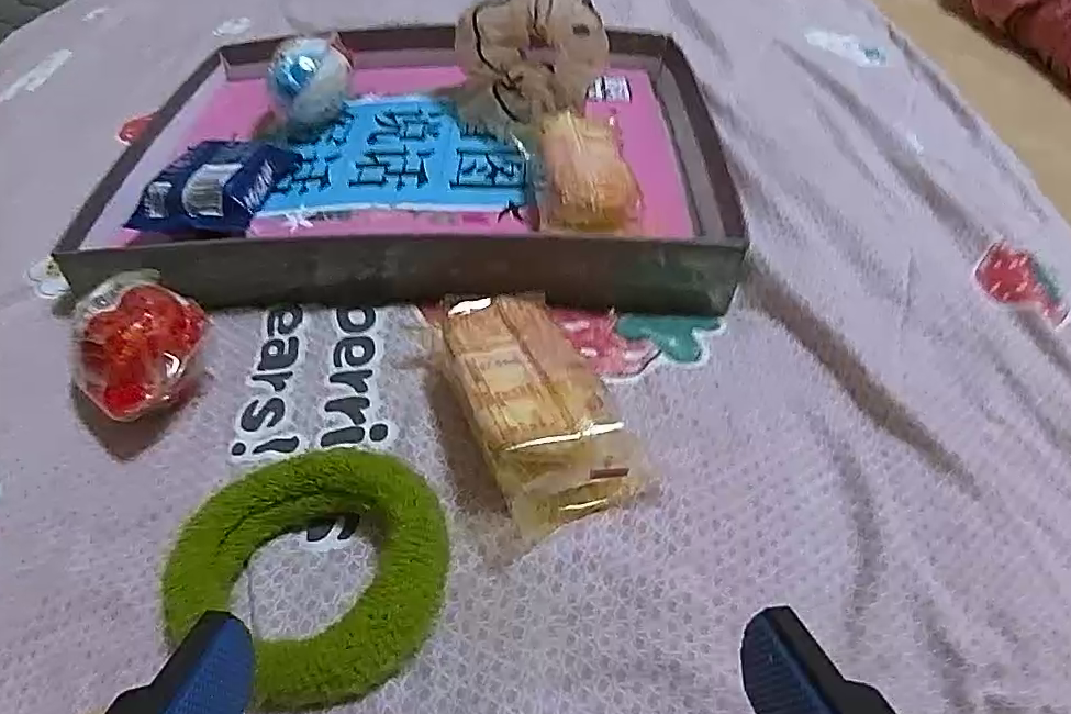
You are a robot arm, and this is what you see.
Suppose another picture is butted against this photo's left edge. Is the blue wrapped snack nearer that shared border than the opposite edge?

yes

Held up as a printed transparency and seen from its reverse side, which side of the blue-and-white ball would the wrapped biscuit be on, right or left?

left

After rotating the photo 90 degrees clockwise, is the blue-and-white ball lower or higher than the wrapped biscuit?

higher

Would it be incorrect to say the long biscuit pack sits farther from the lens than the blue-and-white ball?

yes

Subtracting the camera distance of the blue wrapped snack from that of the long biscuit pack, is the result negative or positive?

negative

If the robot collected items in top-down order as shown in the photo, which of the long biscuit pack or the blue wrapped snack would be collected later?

the long biscuit pack

